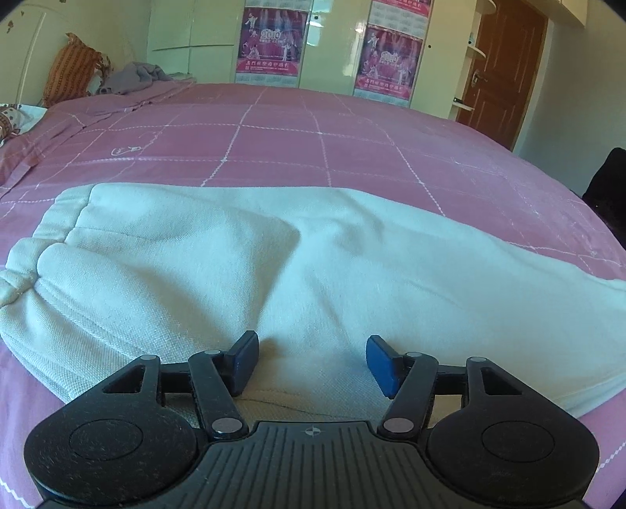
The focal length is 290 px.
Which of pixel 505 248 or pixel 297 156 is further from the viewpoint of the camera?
pixel 297 156

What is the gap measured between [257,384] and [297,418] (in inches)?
1.01

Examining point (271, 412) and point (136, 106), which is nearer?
point (271, 412)

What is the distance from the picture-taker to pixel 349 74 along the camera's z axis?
1568mm

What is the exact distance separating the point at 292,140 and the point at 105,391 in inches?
19.45

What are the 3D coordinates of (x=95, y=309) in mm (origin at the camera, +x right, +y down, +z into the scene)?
(-129, 21, 139)

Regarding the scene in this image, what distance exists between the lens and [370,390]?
0.464 ft

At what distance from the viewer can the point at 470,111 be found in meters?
2.20

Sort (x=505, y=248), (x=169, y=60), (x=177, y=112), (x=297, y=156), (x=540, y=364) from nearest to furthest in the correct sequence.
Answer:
(x=540, y=364)
(x=505, y=248)
(x=297, y=156)
(x=177, y=112)
(x=169, y=60)

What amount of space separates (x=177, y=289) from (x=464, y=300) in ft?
0.73

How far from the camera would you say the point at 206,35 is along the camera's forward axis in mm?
1264

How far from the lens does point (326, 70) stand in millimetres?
1540

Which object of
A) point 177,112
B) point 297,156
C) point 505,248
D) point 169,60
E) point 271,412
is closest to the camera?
point 271,412

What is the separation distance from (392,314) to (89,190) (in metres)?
0.29

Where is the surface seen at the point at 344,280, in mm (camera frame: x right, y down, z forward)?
(23, 5, 210)

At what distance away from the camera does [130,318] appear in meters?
0.14

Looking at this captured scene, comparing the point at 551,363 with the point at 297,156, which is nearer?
the point at 551,363

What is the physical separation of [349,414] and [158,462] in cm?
10.4

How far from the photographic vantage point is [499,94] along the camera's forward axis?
2047mm

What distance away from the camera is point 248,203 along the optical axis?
0.861 feet

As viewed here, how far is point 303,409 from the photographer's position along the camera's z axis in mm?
133

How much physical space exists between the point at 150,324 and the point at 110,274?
4.8cm

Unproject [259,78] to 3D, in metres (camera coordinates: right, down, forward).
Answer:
(-0.333, -1.216, 1.525)
